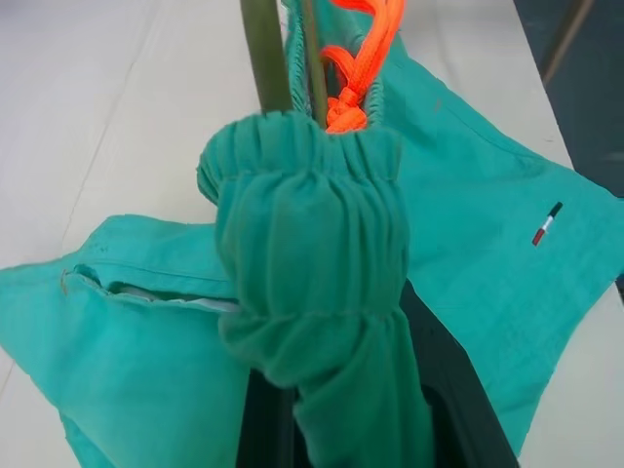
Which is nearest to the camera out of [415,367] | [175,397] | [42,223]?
[415,367]

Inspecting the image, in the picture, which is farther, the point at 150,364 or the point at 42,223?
the point at 42,223

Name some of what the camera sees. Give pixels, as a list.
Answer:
- orange drawstring (366, 58)

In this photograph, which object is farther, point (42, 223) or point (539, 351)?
point (42, 223)

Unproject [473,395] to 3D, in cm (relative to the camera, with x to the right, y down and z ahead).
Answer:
(2.6, 2.5, 6.0)

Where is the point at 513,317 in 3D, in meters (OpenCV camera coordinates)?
(0.100, 0.040, 0.189)

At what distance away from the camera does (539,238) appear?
20.3cm

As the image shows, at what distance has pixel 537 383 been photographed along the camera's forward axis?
18.0 cm

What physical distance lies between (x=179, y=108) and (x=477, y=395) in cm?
33.6

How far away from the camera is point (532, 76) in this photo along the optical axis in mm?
306

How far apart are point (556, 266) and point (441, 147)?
0.092 m

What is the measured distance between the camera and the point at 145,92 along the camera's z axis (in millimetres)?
348

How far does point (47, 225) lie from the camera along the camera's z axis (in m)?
0.289

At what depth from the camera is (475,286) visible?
19.4 cm

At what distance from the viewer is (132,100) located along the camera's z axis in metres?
0.344

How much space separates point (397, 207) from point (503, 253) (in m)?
0.162

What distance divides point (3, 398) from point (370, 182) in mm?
278

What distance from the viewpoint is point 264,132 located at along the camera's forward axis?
0.063m
